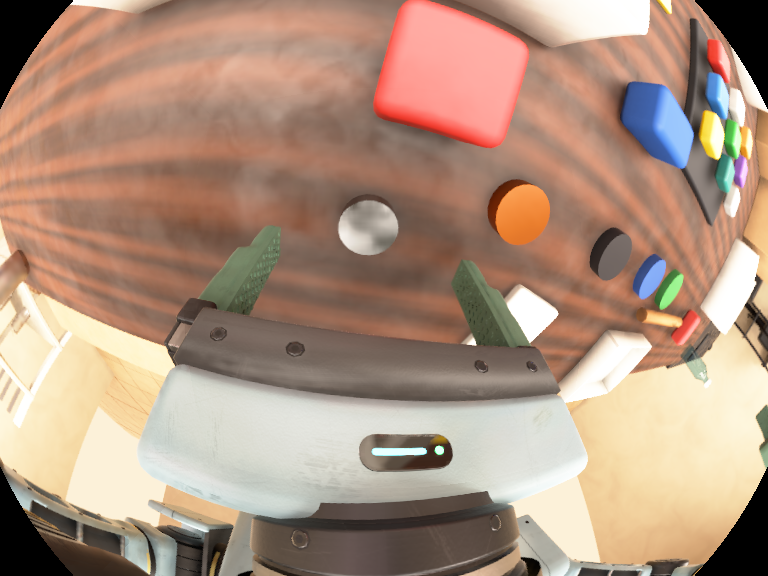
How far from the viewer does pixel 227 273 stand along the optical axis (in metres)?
0.091

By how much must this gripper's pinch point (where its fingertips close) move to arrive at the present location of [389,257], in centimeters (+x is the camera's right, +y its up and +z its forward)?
(1.1, 0.2, 2.7)

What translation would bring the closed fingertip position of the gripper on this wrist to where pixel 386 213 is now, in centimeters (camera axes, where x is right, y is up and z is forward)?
(0.9, 2.4, -0.7)

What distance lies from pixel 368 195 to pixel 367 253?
36 millimetres

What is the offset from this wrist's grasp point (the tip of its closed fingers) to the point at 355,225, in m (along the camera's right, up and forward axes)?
(-0.010, 0.018, -0.004)

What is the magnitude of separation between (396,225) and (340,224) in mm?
33

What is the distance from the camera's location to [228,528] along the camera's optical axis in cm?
22.0

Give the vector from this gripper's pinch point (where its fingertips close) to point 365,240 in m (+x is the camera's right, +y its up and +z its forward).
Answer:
(-0.004, 0.010, 0.003)

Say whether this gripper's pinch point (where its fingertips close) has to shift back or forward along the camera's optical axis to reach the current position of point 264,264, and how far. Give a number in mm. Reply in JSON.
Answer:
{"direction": "back", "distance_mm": 37}

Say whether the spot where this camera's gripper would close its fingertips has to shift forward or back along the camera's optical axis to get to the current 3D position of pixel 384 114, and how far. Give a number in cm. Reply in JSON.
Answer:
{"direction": "back", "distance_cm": 6.4}

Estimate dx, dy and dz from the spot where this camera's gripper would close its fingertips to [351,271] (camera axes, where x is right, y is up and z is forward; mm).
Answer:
(-16, -7, 32)

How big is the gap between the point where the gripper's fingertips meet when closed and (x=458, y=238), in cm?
6.5

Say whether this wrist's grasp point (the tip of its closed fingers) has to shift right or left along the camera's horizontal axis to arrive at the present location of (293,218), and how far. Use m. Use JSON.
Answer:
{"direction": "left", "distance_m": 0.052}

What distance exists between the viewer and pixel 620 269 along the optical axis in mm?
178

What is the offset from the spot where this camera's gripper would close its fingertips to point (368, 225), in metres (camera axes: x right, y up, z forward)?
(-0.002, 0.018, -0.003)

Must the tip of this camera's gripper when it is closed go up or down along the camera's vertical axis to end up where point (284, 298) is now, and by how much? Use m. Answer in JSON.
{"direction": "down", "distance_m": 0.028}

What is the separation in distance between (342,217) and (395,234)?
0.110 ft

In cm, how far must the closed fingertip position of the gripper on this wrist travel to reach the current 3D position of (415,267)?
4.5

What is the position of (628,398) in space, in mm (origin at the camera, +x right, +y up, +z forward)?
(2779, -1256, 1744)

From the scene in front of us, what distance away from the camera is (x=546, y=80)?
10.2 centimetres
